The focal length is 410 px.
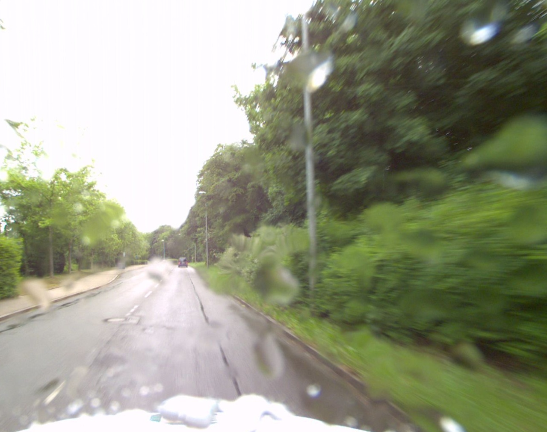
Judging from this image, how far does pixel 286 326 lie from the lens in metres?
8.70

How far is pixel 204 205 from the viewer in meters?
39.5

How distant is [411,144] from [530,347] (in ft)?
25.3

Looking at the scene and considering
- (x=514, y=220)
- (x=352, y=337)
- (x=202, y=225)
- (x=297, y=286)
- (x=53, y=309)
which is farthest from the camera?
(x=202, y=225)

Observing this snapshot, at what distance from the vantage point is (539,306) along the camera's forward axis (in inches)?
176

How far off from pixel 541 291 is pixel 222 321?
6666 millimetres

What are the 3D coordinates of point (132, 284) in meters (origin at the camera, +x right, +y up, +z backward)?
(-8.80, -4.13, -24.34)

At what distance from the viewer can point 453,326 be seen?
5173 millimetres

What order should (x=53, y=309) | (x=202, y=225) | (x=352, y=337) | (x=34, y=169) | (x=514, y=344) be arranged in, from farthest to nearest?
(x=202, y=225) > (x=34, y=169) > (x=53, y=309) > (x=352, y=337) > (x=514, y=344)

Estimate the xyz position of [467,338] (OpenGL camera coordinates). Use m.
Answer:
(2.23, -1.48, -5.55)

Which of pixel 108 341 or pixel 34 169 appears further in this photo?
pixel 34 169

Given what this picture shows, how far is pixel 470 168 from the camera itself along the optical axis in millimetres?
12030

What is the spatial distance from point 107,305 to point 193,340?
725 cm

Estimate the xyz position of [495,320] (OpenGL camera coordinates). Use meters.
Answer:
(2.16, -1.07, -4.76)

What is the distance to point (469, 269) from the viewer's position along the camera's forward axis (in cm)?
495

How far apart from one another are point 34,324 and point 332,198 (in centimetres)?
993

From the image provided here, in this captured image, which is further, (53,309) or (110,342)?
(53,309)

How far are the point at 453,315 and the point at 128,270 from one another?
197ft

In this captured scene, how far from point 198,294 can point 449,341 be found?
13225 millimetres

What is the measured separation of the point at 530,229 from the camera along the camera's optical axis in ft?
15.2

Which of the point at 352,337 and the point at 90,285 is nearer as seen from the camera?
the point at 352,337

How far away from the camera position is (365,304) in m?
6.92

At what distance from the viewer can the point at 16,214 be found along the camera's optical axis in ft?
92.0
